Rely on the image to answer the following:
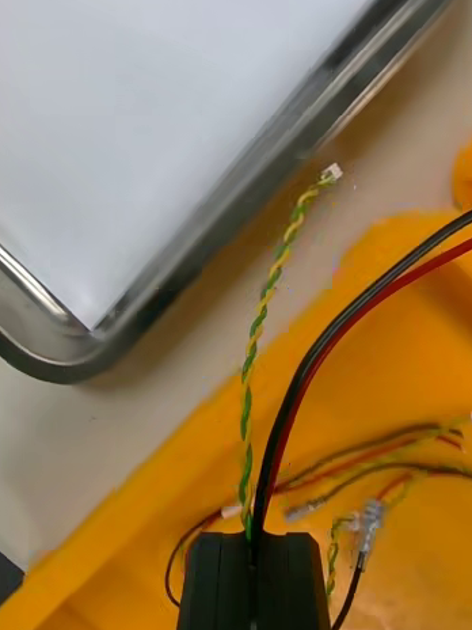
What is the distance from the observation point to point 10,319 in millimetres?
239

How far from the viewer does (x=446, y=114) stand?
21.6 centimetres

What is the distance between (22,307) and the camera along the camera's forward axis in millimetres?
247

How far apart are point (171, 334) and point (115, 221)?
0.059 meters

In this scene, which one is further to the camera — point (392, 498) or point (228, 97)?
point (392, 498)

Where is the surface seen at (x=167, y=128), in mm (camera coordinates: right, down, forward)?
(-30, -81, 229)

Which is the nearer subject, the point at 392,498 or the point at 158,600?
the point at 392,498

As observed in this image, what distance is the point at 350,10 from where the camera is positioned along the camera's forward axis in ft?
0.676

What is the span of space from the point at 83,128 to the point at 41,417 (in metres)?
0.147

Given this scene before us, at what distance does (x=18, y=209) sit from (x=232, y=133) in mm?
106

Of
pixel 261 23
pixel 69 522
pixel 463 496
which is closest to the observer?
pixel 261 23

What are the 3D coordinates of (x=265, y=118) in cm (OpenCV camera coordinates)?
(1.2, -8.3, 22.2)

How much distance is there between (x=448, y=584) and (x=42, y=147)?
11.34 inches

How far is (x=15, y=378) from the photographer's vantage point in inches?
10.96

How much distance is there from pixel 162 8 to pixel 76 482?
9.20 inches

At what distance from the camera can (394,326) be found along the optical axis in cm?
24.0

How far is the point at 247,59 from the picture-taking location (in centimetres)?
21.7

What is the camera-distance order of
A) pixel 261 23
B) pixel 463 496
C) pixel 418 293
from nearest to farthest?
pixel 261 23
pixel 418 293
pixel 463 496

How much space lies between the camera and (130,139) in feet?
0.763

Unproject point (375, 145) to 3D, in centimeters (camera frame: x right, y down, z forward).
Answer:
(6.0, -7.2, 22.4)

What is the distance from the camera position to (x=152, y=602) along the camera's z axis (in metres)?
0.300

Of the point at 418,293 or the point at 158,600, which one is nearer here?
the point at 418,293

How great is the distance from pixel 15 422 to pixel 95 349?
0.086 meters
